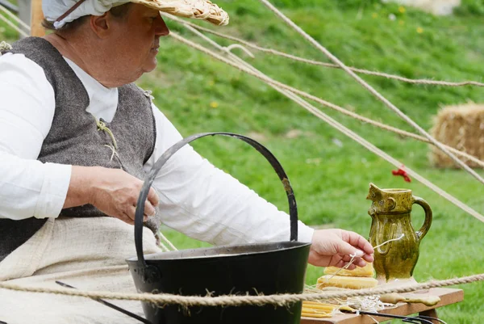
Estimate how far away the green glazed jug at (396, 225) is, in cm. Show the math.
Endpoints: (397, 188), (401, 280)
Actual span ~ 24.6 cm
Span in the image = sqrt((401 - 397)**2 + (280 - 188)**2) = 92 px
Focal length ~ 1430 px
Depth = focal length * actual span / span in the image = 1430 * 24.6 / 92 = 382.4 cm
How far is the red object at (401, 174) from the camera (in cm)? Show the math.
Endpoints: (391, 170), (411, 180)
Actual span ~ 7.1 cm
Span in the image = sqrt((411 - 391)**2 + (180 - 170)**2) = 22 px
Depth = focal length * actual span / span in the image = 1430 * 7.1 / 22 = 461.5 cm
